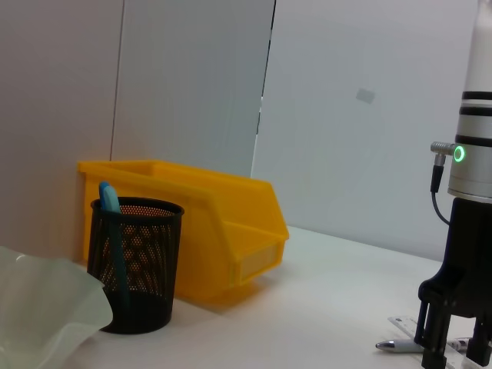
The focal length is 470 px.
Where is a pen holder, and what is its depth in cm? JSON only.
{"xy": [135, 261], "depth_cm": 40.2}
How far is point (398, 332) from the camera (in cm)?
48.4
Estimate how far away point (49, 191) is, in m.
0.512
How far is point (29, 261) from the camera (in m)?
0.403
